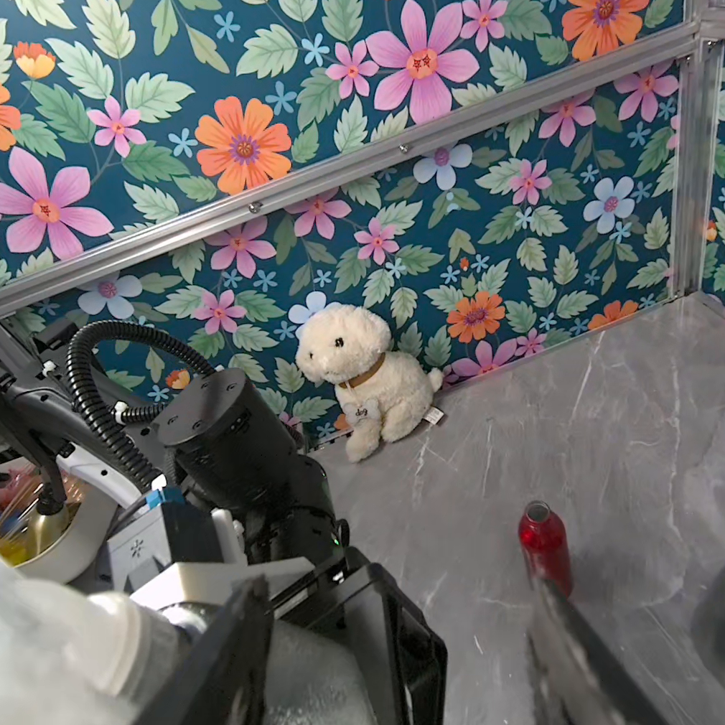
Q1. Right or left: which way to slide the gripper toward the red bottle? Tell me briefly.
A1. The red bottle? right.

